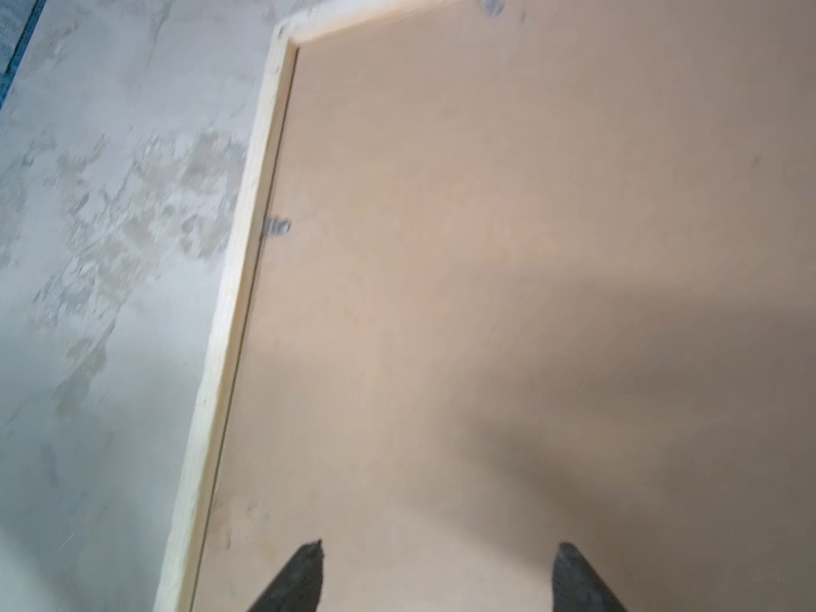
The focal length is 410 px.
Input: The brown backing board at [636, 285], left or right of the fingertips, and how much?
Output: 0.08 meters right.
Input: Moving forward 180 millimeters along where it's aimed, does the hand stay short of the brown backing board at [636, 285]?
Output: No.
